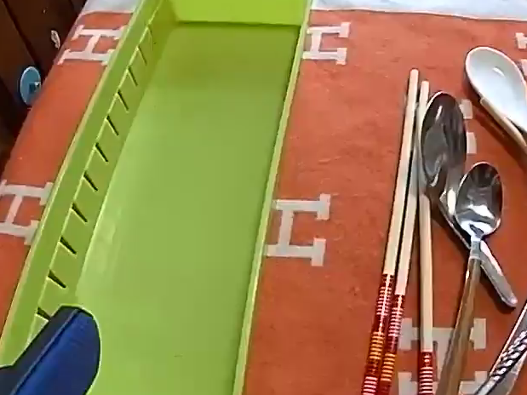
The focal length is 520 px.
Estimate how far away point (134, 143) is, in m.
0.319
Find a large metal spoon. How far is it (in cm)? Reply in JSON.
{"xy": [479, 192], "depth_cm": 28.8}
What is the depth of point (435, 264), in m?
0.275
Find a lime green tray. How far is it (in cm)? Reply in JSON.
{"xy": [153, 224], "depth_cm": 28.8}
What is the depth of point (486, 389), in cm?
22.9
